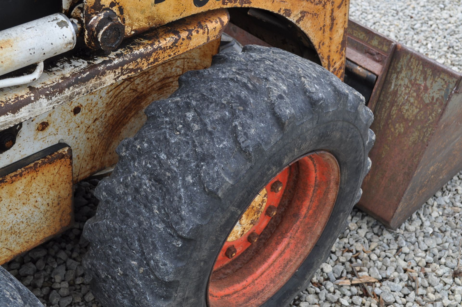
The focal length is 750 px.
Q1. Give me the longest visible dimension of the small twig on gravel @ <355, 281>.
A1. 0.11 m

Q2. Find the distance between the small twig on gravel @ <355, 281> and the camera.
A2. 1.88 m

